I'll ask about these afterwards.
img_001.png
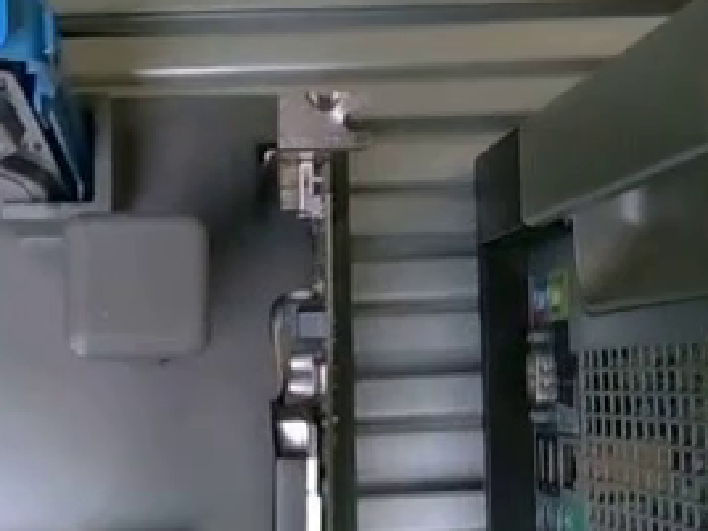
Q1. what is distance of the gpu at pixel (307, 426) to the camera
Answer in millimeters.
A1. approximately 266 mm

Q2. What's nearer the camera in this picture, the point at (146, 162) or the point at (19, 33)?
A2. the point at (19, 33)

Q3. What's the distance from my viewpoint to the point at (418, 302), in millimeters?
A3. approximately 361 mm

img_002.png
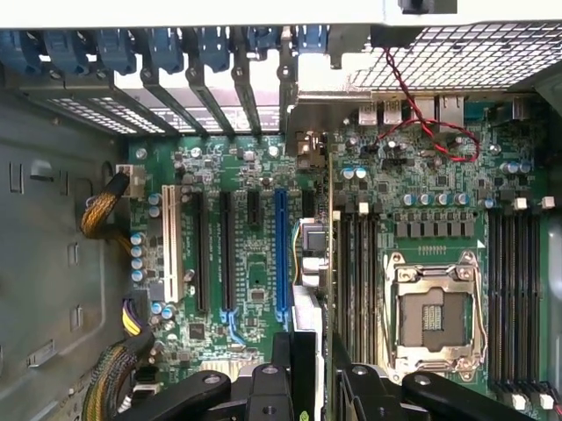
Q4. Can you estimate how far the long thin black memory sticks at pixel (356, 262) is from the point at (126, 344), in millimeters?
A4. approximately 165 mm

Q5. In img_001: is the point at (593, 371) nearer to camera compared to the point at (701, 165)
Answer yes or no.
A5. no

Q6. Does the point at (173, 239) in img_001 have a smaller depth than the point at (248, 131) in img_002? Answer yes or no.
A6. yes

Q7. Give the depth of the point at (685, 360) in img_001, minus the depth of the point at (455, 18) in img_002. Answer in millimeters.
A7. 139 mm

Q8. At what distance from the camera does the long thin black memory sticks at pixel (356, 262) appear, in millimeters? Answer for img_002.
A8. approximately 263 mm

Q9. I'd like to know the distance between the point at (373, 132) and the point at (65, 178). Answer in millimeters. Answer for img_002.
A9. approximately 209 mm

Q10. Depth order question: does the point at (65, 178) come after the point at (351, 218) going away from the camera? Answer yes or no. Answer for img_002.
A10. no

